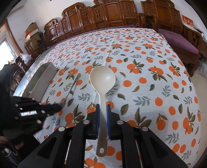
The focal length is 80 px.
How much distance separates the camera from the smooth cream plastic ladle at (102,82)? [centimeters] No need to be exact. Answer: 16 centimetres
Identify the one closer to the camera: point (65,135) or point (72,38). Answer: Point (65,135)
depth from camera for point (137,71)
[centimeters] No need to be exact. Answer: 20 centimetres
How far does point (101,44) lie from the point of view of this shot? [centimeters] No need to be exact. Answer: 36 centimetres
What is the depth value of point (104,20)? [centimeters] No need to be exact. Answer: 93 centimetres
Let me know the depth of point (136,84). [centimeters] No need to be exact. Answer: 18 centimetres
